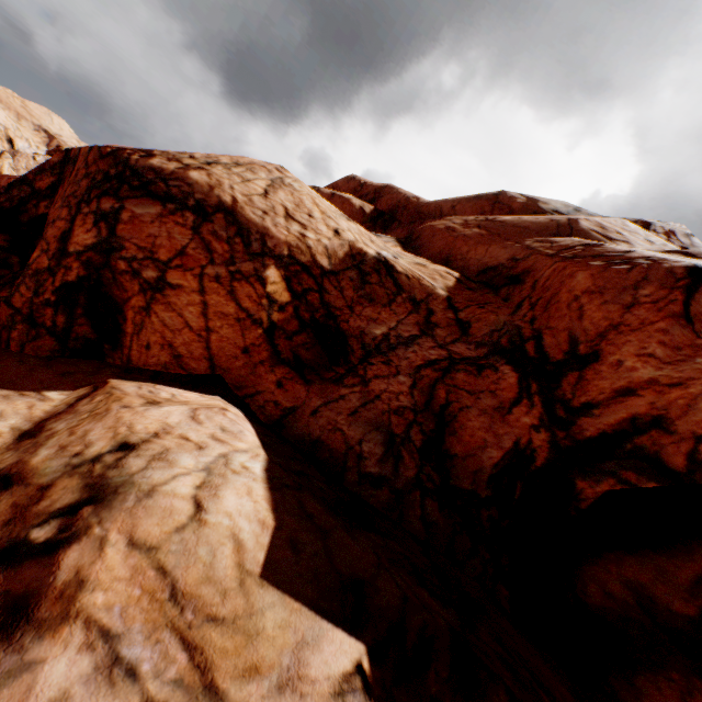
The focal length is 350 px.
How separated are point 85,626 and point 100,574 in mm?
440

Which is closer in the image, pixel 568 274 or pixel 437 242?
pixel 568 274

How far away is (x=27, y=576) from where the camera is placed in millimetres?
3430

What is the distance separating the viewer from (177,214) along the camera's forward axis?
27.9 feet

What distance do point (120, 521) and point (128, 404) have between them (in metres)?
2.72

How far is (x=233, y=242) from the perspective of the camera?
28.0ft

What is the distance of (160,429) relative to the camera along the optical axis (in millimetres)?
5508

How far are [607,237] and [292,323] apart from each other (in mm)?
11736

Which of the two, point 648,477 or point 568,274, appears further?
point 568,274

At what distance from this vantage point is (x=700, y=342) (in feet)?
22.3

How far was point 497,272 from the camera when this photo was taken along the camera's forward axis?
11.3 meters

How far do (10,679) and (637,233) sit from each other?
18.5m

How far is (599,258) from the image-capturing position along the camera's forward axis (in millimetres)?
8758

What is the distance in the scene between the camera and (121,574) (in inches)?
140

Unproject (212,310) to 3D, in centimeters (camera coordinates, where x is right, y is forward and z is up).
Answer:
(-326, 824, 94)

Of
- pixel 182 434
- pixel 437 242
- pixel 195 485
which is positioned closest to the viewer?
pixel 195 485

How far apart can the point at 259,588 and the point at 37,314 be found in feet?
27.2

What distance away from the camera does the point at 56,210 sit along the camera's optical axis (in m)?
9.32

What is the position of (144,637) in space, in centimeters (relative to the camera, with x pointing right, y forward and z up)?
(-191, 325, -266)

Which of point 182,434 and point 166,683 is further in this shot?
point 182,434

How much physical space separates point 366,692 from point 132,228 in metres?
9.55

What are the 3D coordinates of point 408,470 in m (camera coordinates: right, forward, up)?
(1.27, 7.74, -2.63)

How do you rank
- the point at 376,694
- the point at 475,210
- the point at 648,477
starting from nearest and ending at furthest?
1. the point at 376,694
2. the point at 648,477
3. the point at 475,210
